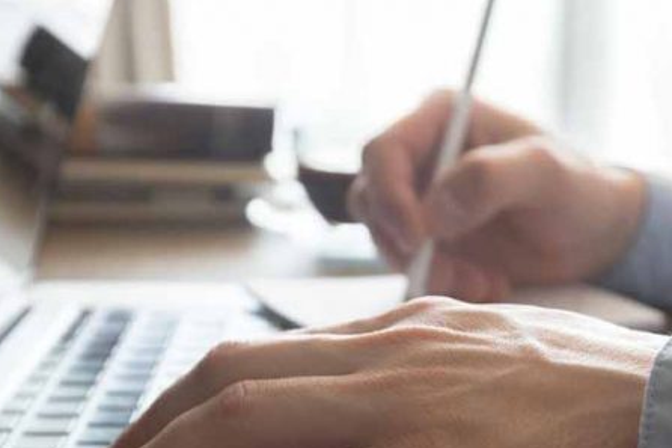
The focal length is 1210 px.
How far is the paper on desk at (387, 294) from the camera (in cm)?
84.8
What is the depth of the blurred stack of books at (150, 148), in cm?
127.1
